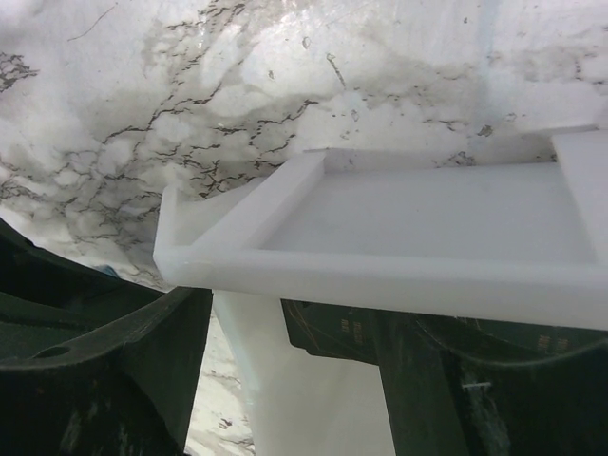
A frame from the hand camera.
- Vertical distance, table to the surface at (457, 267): 6.8 cm
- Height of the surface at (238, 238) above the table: 6.3 cm
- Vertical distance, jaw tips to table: 3.3 cm
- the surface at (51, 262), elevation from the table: 4.9 cm
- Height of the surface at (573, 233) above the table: 5.0 cm
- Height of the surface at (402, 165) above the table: 0.0 cm
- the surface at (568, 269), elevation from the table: 6.7 cm
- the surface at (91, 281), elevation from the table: 4.3 cm
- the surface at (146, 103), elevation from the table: 0.0 cm
